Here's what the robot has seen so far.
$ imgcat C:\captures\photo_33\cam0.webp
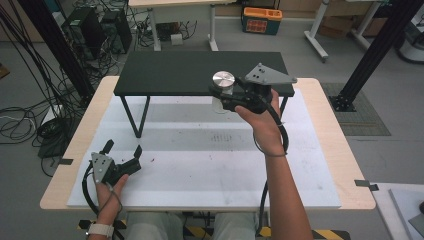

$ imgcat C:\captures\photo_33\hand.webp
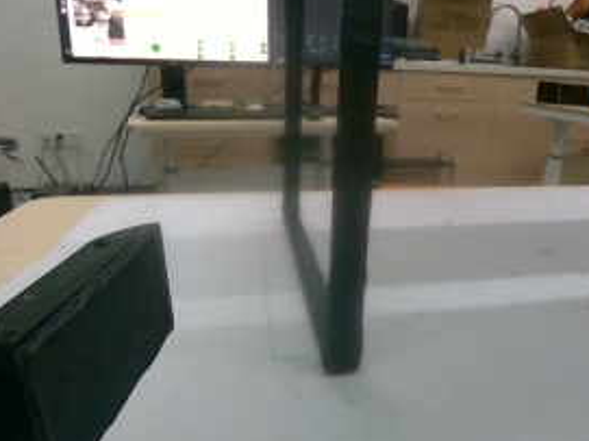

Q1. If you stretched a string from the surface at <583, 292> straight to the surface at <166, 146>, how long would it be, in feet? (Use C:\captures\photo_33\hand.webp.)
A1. 5.6

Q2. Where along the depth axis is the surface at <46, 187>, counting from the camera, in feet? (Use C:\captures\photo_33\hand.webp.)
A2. 9.8

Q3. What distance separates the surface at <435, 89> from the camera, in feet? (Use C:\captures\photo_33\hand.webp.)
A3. 8.6

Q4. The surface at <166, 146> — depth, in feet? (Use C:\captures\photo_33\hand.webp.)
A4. 6.1

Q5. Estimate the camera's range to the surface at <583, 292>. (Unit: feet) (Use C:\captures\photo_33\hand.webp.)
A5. 1.2

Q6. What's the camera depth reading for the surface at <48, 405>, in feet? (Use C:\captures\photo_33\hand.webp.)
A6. 0.2

